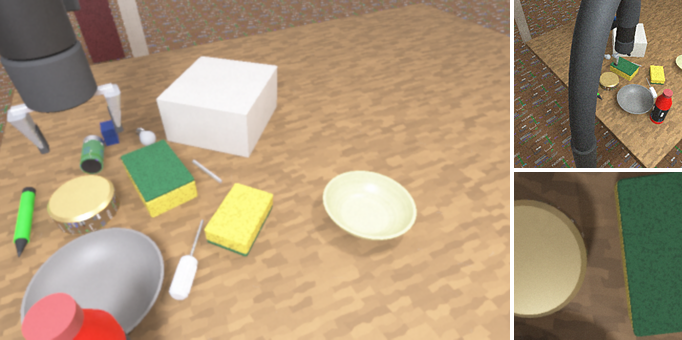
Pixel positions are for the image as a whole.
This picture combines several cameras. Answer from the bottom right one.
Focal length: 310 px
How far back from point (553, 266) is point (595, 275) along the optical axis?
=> 37 mm.
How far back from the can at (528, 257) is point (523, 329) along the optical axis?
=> 46 mm.
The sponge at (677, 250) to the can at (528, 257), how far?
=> 102 mm.
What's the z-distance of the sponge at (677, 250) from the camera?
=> 209 mm.
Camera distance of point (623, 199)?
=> 203 mm.
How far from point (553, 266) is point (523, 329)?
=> 78 mm.
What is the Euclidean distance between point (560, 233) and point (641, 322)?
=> 85 mm.
